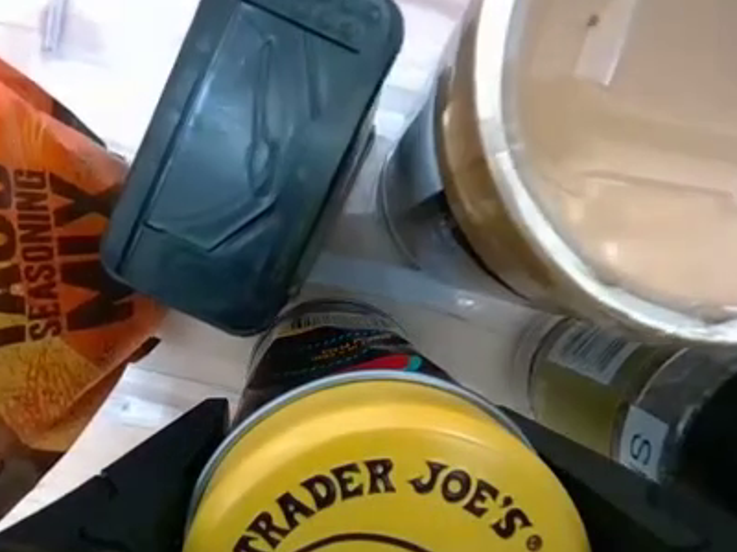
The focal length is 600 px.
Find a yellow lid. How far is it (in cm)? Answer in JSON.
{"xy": [387, 538], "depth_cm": 6.4}
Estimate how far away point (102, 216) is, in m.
0.130
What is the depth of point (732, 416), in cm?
8.5
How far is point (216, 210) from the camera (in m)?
0.093
